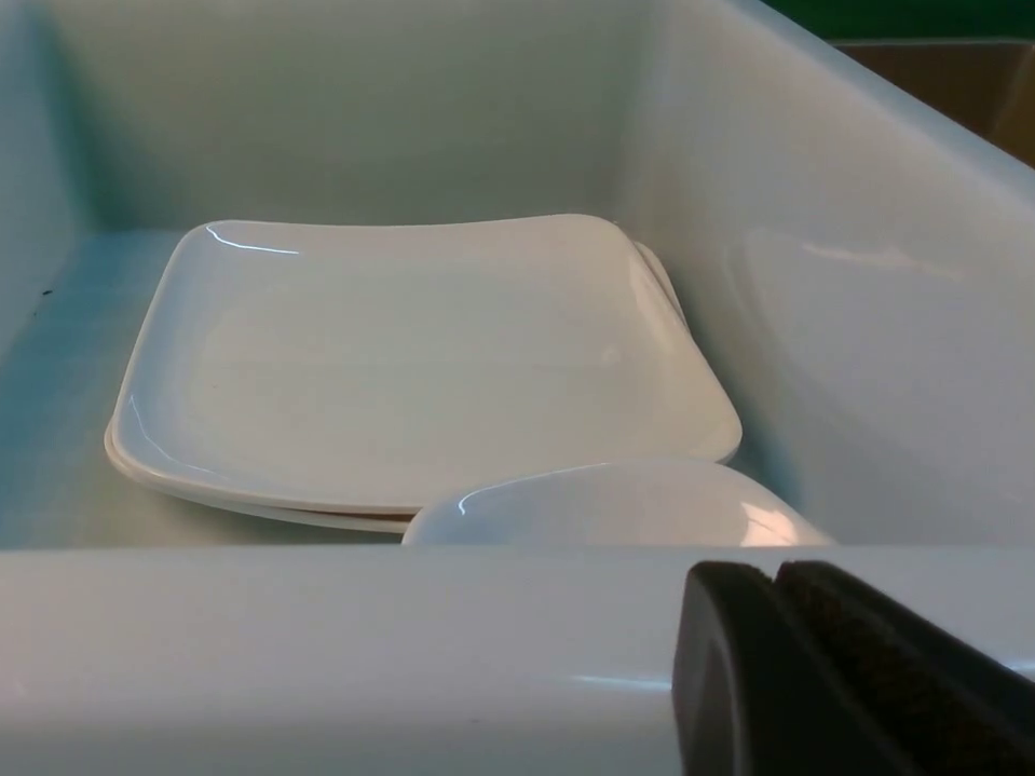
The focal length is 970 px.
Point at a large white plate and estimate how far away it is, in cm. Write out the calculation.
Position in the image: (379, 367)
Edges: (127, 370), (705, 361)
Apparent size = sqrt((705 - 127)^2 + (370 - 361)^2) = 578 px
Actual size ≈ 25.2 cm
Distance = focal length * actual size / apparent size = 970 * 25.2 / 578 = 42.3 cm
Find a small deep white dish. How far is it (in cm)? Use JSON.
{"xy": [642, 502], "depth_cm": 32.0}
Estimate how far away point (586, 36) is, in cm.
52.9
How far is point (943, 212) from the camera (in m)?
0.291
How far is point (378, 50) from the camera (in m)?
0.532
